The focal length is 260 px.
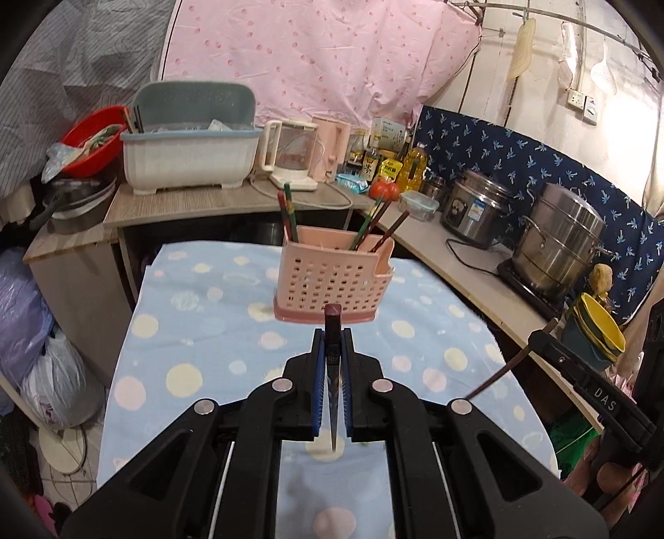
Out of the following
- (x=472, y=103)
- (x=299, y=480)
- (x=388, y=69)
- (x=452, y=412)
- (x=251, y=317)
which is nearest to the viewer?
(x=452, y=412)

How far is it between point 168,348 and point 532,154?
1.33 metres

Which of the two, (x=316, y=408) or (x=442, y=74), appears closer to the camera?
(x=316, y=408)

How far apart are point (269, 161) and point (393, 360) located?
27.08 inches

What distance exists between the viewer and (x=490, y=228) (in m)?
0.83

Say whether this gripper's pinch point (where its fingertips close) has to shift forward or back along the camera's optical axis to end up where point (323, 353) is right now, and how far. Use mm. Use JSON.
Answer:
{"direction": "back", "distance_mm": 29}

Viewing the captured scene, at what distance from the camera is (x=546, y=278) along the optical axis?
565 millimetres

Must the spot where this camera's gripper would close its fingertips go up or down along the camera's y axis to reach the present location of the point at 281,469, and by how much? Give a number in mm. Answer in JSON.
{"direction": "down", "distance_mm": 188}

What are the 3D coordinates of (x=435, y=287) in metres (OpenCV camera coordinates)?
(0.269, 0.047, 0.628)

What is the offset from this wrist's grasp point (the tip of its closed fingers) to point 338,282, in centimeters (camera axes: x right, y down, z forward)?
(0.9, -1.4, 25.9)

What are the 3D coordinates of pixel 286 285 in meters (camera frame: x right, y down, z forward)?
(-0.068, 0.024, 0.379)

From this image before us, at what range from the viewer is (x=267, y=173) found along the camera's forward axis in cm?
78.6

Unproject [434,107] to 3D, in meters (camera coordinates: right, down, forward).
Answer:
(0.581, -0.926, 1.161)

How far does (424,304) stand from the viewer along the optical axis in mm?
545

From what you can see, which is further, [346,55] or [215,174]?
[346,55]

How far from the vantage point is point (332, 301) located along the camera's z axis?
0.41 meters

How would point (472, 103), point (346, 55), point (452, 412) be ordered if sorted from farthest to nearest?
point (472, 103) > point (346, 55) > point (452, 412)

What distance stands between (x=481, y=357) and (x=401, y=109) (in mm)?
1240

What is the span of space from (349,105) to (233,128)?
0.55 metres

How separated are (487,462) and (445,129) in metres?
1.42

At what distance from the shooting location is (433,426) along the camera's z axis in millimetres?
63

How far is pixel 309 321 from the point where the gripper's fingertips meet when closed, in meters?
0.30

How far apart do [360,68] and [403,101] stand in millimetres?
328

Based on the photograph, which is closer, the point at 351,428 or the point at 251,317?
the point at 351,428

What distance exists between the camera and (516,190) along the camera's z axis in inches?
34.34

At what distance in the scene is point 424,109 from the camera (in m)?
1.16

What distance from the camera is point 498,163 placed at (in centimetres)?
91.1
